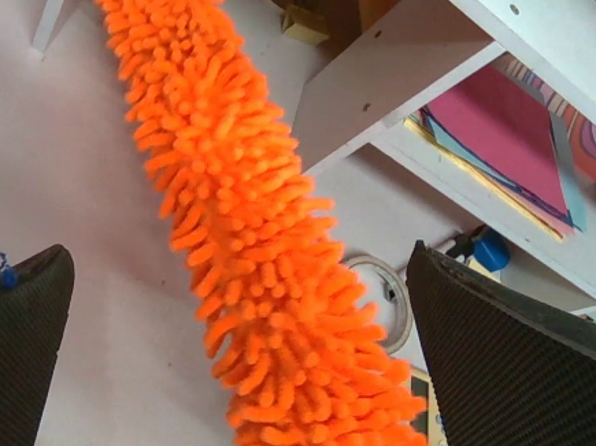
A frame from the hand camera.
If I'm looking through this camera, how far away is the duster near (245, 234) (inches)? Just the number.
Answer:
10.9
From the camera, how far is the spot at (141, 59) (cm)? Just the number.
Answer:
33.0
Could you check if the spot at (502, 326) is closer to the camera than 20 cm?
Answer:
yes
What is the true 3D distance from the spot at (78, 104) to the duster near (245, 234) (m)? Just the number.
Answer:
0.226
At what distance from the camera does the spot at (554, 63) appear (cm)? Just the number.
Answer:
34.8
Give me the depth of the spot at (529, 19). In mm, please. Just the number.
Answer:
352
